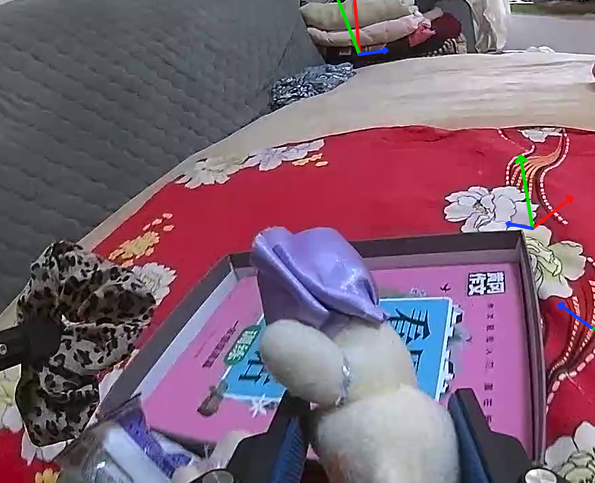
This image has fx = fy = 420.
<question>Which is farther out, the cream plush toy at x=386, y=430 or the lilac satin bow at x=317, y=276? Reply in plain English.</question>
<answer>The lilac satin bow, by depth.</answer>
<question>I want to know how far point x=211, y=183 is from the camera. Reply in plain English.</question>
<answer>708 millimeters or so.</answer>
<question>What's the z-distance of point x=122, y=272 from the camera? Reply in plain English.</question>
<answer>It's about 217 millimeters away.</answer>
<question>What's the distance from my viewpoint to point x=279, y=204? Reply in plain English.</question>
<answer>About 563 millimeters from the camera.</answer>
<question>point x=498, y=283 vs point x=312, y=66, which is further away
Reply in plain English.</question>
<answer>Probably point x=312, y=66.</answer>
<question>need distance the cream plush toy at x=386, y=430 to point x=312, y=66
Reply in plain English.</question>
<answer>Approximately 1806 millimeters.</answer>
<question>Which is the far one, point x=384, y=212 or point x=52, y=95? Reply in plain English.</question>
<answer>Point x=52, y=95 is further away.</answer>
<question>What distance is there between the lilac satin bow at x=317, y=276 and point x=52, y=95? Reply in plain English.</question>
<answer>My estimate is 864 millimeters.</answer>
